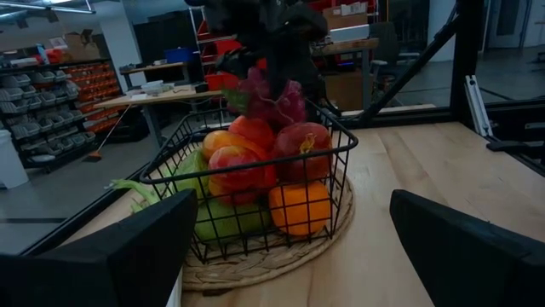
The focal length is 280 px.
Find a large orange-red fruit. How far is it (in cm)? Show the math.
Location: (252, 128)
Opposite edges: (249, 139), (260, 118)
Size in pixels = √((260 - 249)² + (139 - 118)²) = 24 px
True size ≈ 3.1 cm
Depth = focal length × true size / size in pixels = 280 × 3.1 / 24 = 36.2 cm
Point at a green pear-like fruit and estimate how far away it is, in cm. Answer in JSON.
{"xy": [226, 224], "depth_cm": 32.1}
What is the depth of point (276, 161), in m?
0.275
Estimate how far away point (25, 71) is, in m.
3.659
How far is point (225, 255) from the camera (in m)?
0.335
